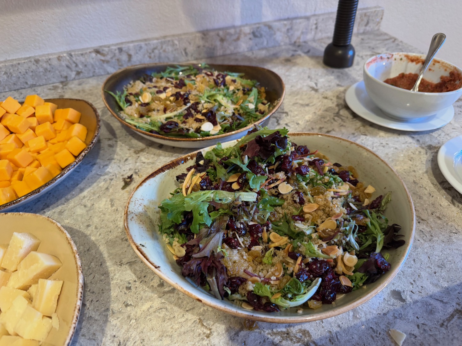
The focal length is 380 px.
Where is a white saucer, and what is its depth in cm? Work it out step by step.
Pixel: (382, 119)
Edge pixels: (345, 100), (444, 125)
Span in pixels = sqrt((444 - 345)^2 + (125 - 100)^2) = 102 px
True span: about 14.1 cm
Depth = focal length * true span / span in pixels = 380 * 14.1 / 102 = 52.5 cm
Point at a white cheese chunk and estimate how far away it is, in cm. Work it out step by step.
Pixel: (34, 270)
Edge pixels: (6, 285), (57, 257)
Span in pixels = sqrt((57 - 6)^2 + (285 - 257)^2) = 58 px
True span: about 5.0 cm
Depth = focal length * true span / span in pixels = 380 * 5.0 / 58 = 32.8 cm
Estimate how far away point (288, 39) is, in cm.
75.0
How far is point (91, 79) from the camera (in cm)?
65.6
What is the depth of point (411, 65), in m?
0.544
